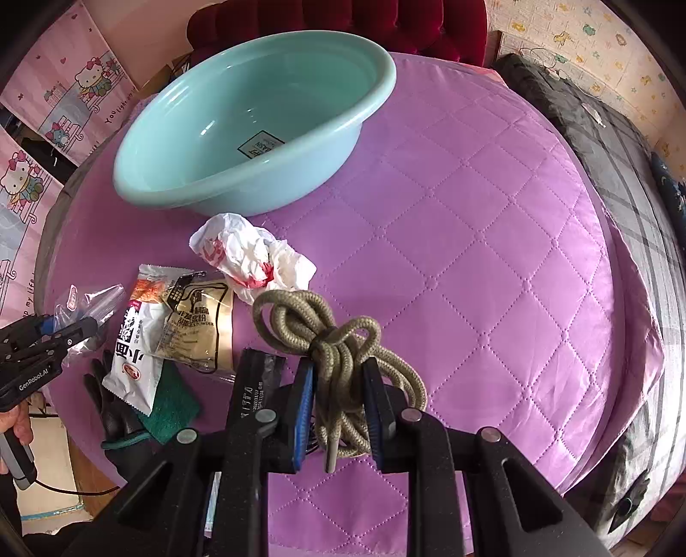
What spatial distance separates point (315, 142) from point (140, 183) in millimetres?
156

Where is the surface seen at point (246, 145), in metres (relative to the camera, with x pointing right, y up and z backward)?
(-0.105, 0.173, -0.252)

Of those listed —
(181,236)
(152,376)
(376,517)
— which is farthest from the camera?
(181,236)

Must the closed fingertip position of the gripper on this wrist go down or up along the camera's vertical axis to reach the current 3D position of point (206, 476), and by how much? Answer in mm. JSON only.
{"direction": "down", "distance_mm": 16}

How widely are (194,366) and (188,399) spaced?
0.037 meters

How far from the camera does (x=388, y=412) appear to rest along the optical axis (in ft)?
0.264

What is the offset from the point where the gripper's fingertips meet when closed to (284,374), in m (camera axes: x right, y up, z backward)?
(-0.040, -0.020, -0.056)

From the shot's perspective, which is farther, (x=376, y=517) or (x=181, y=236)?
(x=181, y=236)

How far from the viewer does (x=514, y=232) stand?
7.37 inches

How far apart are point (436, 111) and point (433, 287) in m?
0.224

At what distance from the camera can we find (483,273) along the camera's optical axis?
18.3cm

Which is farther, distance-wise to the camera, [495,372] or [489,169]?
[489,169]

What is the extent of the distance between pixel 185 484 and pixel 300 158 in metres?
0.148

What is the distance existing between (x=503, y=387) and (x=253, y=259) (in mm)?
200

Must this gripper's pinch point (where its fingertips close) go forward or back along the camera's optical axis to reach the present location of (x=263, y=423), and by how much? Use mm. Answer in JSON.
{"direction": "back", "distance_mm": 55}

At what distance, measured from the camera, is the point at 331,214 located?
21.7cm

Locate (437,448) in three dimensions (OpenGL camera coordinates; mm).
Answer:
(27, -42, -60)

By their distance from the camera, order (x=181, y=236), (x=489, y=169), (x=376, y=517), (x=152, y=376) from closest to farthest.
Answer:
(x=376, y=517) < (x=152, y=376) < (x=489, y=169) < (x=181, y=236)

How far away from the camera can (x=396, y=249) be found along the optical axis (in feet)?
0.655

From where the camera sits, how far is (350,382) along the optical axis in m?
0.112

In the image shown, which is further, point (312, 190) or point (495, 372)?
point (312, 190)

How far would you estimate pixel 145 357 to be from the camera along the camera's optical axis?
177 mm

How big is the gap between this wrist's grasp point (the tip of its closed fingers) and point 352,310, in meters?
0.069

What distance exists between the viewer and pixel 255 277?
0.171 m

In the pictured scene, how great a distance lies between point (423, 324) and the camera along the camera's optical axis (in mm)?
181

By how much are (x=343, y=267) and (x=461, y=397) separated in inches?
5.18

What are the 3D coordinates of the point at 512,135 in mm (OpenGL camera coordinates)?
(206, 191, -216)
